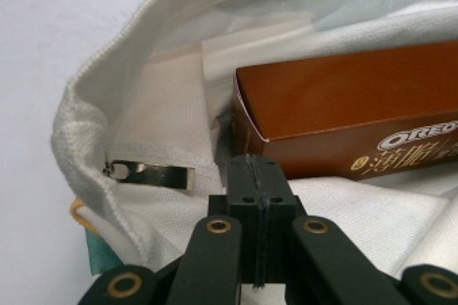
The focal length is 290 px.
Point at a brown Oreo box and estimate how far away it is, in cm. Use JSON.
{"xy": [371, 115], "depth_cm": 12.6}
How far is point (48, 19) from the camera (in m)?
0.261
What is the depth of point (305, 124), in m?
0.123
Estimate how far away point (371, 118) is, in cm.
12.5
